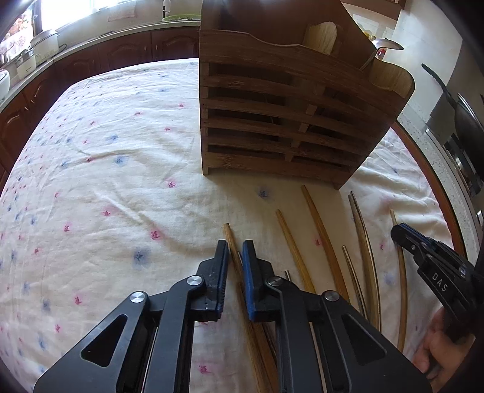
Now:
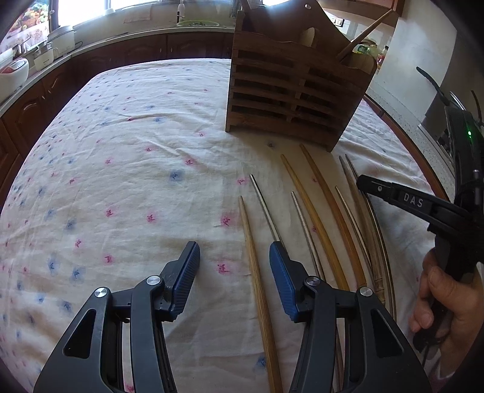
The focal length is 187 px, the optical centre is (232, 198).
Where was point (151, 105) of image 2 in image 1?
[114, 134]
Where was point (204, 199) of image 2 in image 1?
hidden
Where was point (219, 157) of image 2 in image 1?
[193, 224]
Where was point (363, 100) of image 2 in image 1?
hidden
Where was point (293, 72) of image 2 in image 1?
[299, 95]
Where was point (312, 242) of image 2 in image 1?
hidden
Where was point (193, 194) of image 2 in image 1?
[162, 286]
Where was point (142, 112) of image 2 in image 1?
[103, 146]
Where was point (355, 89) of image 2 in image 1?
[385, 117]
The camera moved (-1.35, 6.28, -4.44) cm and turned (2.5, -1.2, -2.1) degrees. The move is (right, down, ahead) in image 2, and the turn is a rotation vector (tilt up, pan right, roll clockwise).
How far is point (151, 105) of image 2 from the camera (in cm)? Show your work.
Match in image 1: (114, 134)
Lens distortion: too large to triangulate
Estimated depth ~ 22.4 cm
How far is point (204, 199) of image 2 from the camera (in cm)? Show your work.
Match in image 1: hidden, so can't triangulate
Estimated depth ~ 14.8 cm
